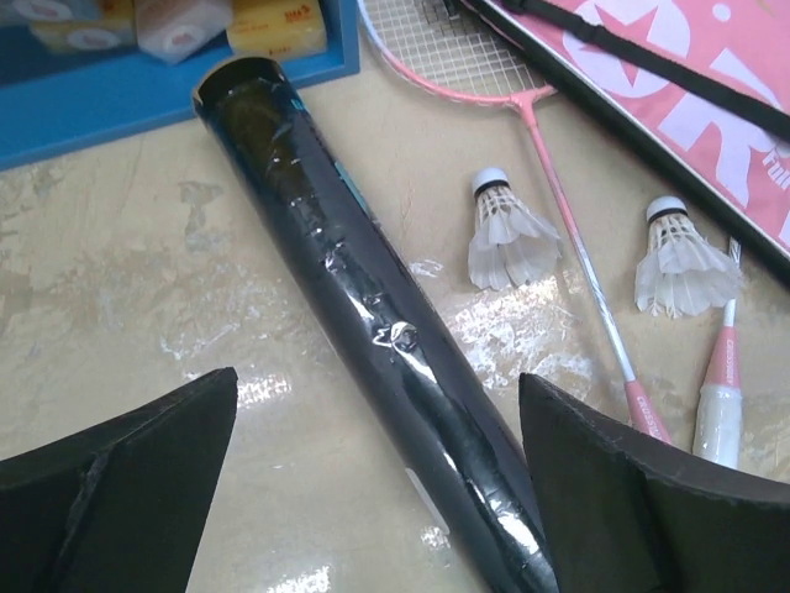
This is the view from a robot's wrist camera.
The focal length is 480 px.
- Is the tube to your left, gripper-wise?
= yes
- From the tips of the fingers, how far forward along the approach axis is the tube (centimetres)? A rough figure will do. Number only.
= 10
